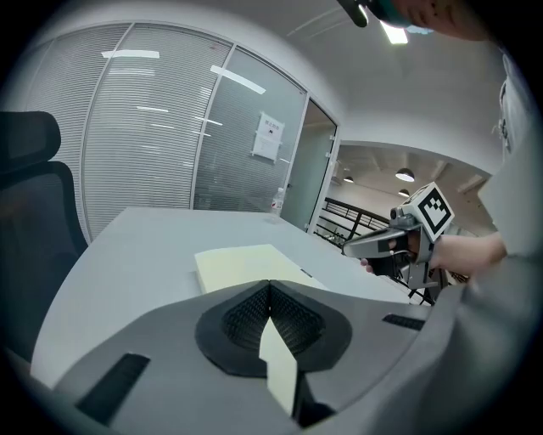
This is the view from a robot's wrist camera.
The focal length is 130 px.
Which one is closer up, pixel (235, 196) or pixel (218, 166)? Pixel (218, 166)
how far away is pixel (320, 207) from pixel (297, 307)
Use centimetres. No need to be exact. 234 cm
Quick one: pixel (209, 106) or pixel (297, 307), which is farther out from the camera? Pixel (209, 106)
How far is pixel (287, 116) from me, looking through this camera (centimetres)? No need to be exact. 129 cm
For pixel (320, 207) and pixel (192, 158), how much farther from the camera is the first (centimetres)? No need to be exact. 126 cm
